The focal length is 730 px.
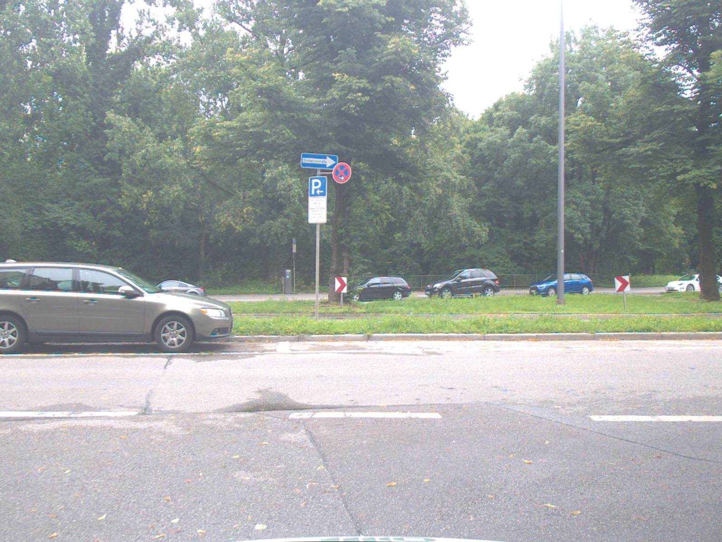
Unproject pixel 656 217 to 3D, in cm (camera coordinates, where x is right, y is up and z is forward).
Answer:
(2310, 395, 5769)

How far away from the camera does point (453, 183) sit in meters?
48.3

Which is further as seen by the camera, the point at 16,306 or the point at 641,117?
the point at 641,117

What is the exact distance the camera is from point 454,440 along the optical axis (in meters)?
6.61

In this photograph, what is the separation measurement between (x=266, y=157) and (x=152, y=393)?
1796 cm

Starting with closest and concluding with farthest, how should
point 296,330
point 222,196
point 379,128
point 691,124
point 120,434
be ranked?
point 120,434, point 296,330, point 379,128, point 691,124, point 222,196

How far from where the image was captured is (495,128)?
6286cm

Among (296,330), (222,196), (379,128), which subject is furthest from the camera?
(222,196)

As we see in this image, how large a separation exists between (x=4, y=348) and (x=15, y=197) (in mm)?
39978

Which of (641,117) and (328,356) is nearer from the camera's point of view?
(328,356)

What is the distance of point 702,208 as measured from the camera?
1220 inches

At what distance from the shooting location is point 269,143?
2611cm

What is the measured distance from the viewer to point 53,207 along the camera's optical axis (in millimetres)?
50320

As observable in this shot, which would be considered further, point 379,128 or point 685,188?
point 685,188

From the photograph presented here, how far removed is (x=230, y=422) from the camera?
722 centimetres

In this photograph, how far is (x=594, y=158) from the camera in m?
31.5

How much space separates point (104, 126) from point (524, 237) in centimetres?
3209

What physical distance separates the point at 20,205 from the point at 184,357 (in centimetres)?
3897

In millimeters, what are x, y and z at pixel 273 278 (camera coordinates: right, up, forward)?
(-6245, -471, 52008)

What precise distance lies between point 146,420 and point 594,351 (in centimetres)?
897

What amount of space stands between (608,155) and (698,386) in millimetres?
25822

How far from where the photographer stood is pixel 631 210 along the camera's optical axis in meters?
52.6

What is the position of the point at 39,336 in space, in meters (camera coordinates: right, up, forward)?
(-5.49, -1.07, 12.28)
